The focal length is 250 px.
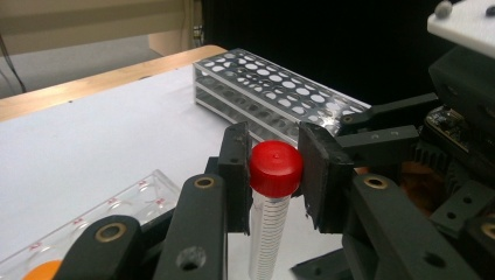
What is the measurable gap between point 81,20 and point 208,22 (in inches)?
25.88

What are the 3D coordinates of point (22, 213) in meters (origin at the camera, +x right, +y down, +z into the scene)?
(-0.217, 0.070, 0.243)

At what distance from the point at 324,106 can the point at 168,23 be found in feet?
5.325

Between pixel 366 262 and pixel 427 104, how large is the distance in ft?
0.387

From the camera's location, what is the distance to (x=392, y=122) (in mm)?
154

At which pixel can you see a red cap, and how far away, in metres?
(275, 168), 0.095 metres

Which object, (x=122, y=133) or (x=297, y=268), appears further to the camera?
(x=122, y=133)

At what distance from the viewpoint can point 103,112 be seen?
1.237 ft

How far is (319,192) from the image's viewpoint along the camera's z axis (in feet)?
0.269

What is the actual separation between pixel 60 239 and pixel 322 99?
0.303 m

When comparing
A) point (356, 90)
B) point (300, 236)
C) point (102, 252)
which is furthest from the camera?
point (356, 90)

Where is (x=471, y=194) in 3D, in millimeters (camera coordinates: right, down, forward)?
(96, 23, 108)

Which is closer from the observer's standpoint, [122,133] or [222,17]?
[122,133]

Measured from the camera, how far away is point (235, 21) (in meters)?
1.338

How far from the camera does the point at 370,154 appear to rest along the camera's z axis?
140mm

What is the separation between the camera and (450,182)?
0.397 ft

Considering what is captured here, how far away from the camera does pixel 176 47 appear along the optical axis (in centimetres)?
188.8

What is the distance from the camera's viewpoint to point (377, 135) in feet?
0.454
